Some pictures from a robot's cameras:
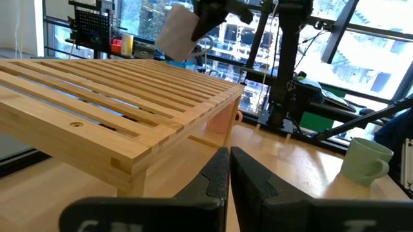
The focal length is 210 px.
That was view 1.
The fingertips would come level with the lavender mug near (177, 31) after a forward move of 0.38 meters.
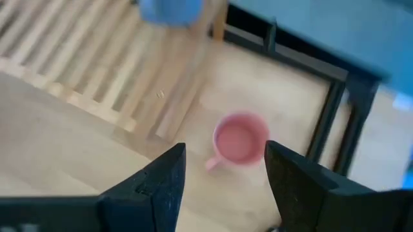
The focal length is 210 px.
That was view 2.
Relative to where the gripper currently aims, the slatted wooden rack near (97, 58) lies 0.15 meters to the left and 0.03 meters up.
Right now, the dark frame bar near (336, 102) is 0.38 meters from the gripper tips.
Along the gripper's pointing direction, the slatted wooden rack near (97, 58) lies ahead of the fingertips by 0.17 meters.
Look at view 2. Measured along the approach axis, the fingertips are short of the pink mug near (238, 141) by 0.26 meters.
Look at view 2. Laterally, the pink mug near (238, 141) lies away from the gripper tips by 0.05 meters to the right.
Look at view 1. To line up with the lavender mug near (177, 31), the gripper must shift left.
